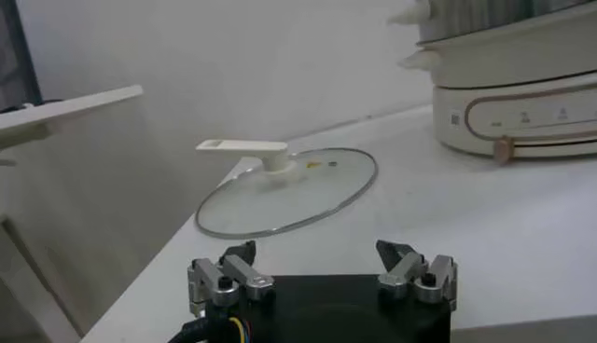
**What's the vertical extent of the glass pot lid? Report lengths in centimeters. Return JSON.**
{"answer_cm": 4.6}

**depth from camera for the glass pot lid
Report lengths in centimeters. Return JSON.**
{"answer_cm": 44.9}

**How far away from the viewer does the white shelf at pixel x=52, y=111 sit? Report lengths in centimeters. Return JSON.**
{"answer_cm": 43.3}

